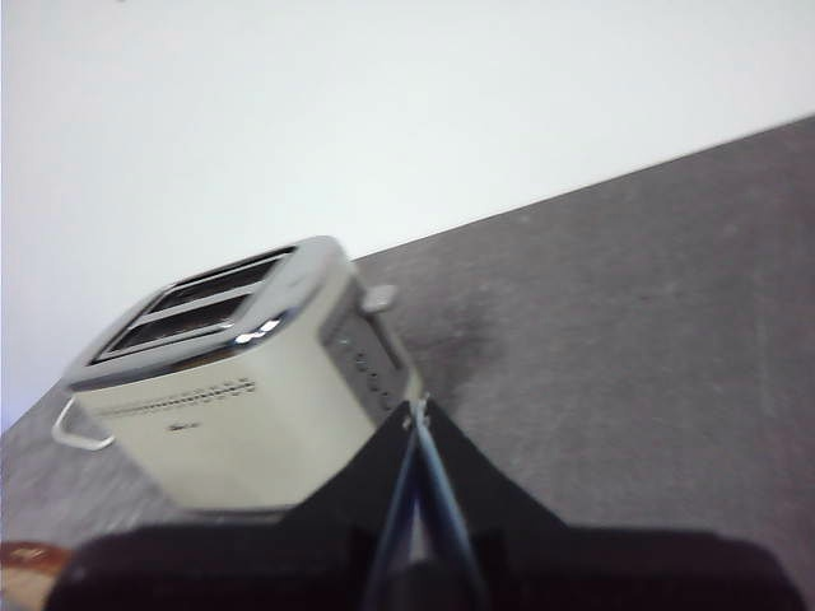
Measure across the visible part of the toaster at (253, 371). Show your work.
True span ≈ 24.8 cm
Edges: (145, 470), (358, 276)
Apparent span = sqrt((358 - 145)^2 + (470 - 276)^2) = 288 px
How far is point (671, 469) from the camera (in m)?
0.369
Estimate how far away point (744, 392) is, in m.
0.393
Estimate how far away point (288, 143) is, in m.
0.832
